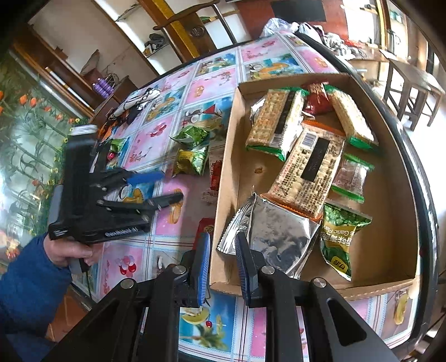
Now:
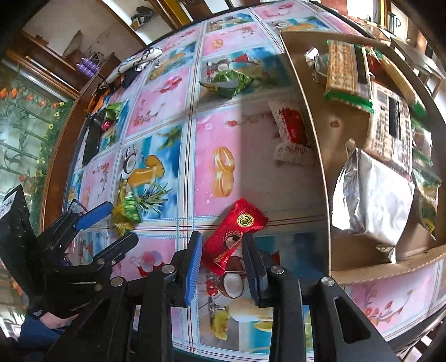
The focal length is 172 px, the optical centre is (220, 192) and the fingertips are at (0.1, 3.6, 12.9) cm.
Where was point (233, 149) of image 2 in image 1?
[184, 190]
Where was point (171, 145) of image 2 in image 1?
[150, 182]
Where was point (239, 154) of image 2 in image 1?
[187, 194]
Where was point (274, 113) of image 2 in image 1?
[210, 165]
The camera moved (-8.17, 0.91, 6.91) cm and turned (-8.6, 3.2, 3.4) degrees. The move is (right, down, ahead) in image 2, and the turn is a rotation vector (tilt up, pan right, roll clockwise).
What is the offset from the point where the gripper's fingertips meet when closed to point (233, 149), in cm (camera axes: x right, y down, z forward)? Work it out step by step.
In image 1: (184, 190)
Lens distortion: small
With the camera's turn undone = (184, 190) rotated by (8.6, -3.2, -3.4) degrees = (172, 166)
Disparity in x = 172 - 233 = -61 px
Pixels from centre = 172 - 220 = -48 px
Depth = (focal length * move right - pixels from centre * move ahead) / disparity = (172 * (-8.17) - (-48) * 6.91) / (-61) = (-1405.24 - (-331.68)) / (-61) = -1073.56 / (-61) = 17.6 cm
Right of the camera: about 1.4 cm
Down from the camera: about -4.6 cm
From the fingertips = (right, down, depth) - fingertips = (1.4, -4.6, 17.6) - (0.1, 3.6, 12.9) = (1.3, -8.2, 4.7) cm
Between the fingers? no
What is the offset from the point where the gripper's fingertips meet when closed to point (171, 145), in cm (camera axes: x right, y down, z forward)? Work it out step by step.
In image 1: (150, 182)
Lens distortion: too large to triangulate
Estimated depth: about 20.9 cm
Right of the camera: about -6.3 cm
Down from the camera: about -6.0 cm
From the fingertips = (right, down, depth) - fingertips = (-6.3, -6.0, 20.9) - (0.1, 3.6, 12.9) = (-6.4, -9.6, 8.0) cm
Between the fingers? no
